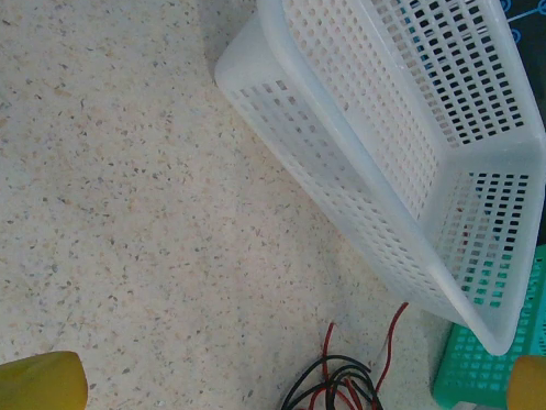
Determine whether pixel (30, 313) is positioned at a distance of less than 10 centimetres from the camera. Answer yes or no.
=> no
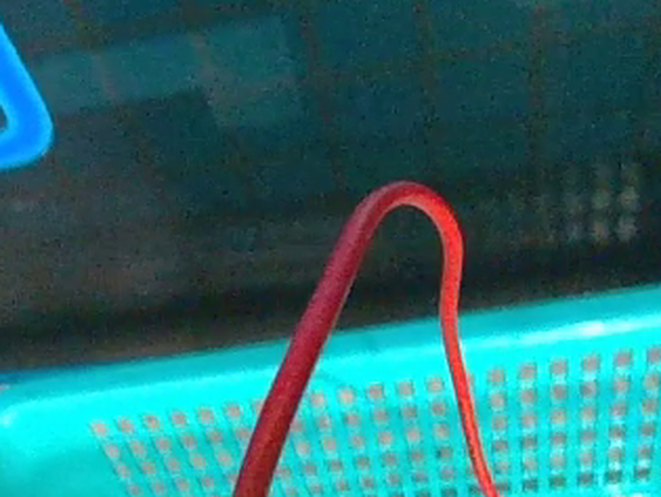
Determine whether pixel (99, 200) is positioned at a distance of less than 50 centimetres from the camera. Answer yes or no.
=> yes
